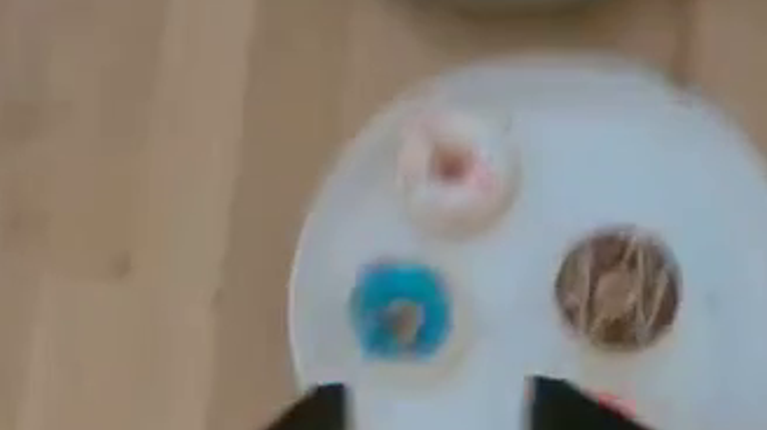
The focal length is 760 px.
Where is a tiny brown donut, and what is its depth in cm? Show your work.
Location: (618, 286)
Edge pixels: (555, 288), (679, 288)
Apparent size = 679 - 555 = 124 px
Actual size ~ 4.9 cm
Distance = focal length * actual size / apparent size = 760 * 4.9 / 124 = 30.0 cm
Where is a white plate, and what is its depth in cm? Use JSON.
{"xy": [639, 157], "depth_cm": 32.0}
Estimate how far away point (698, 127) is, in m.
0.310
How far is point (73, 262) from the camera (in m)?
0.373
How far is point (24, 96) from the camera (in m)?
0.392
